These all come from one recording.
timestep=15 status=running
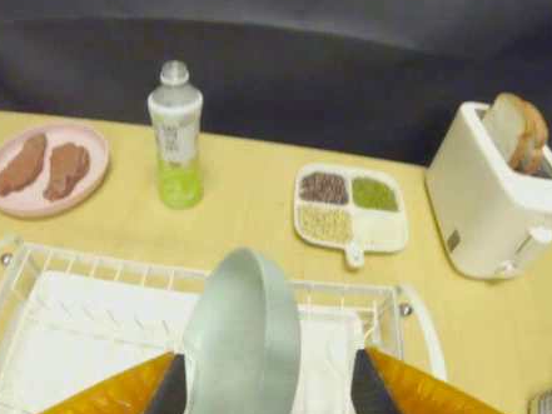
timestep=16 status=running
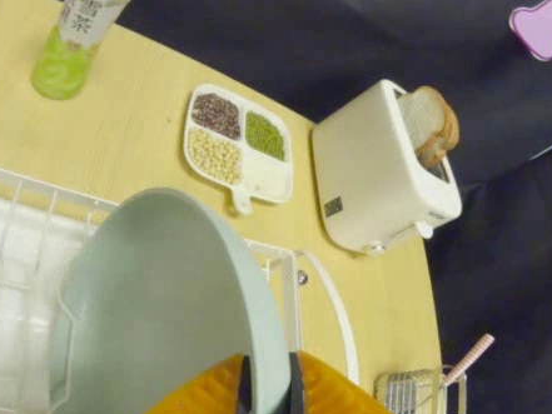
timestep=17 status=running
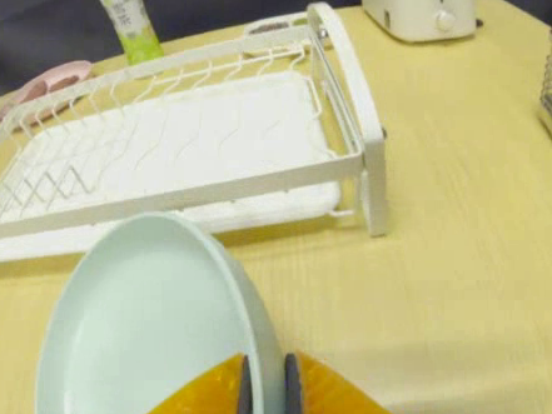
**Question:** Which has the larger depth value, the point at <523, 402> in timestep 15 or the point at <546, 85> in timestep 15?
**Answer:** The point at <546, 85> in timestep 15.

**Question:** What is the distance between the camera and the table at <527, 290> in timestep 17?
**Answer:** Depth: 220 mm.

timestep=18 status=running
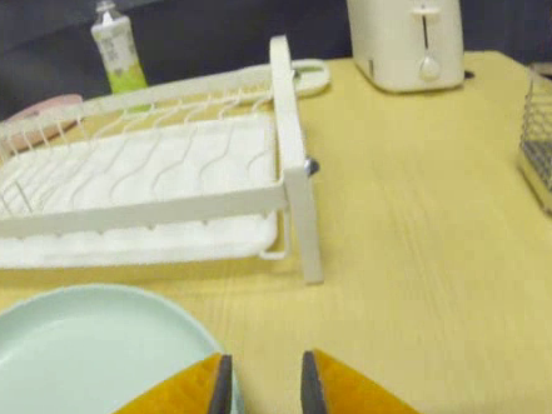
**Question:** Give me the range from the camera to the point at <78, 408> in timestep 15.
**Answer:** I'd say 92 mm.

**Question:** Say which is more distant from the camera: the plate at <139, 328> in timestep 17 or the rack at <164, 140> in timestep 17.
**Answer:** The rack is more distant.

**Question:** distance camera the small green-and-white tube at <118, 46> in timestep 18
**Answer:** I'd estimate 532 mm.

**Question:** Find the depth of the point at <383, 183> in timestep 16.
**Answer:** Somewhere near 492 mm.

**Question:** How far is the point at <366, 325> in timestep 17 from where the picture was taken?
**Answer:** Roughly 230 mm from the viewpoint.

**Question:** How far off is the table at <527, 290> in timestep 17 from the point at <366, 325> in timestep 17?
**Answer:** It comes to 111 mm.

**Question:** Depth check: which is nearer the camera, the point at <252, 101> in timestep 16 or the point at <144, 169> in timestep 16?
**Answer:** The point at <144, 169> in timestep 16.

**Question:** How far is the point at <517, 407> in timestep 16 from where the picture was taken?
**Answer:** About 660 mm from the camera.

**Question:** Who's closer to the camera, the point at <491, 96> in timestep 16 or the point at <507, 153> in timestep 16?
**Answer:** The point at <491, 96> in timestep 16, it seems.

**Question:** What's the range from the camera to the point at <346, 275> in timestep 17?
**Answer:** It's 263 mm away.

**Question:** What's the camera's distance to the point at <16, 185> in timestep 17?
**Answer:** 408 mm or so.

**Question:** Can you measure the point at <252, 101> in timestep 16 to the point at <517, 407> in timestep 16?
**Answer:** Looks like 901 mm.

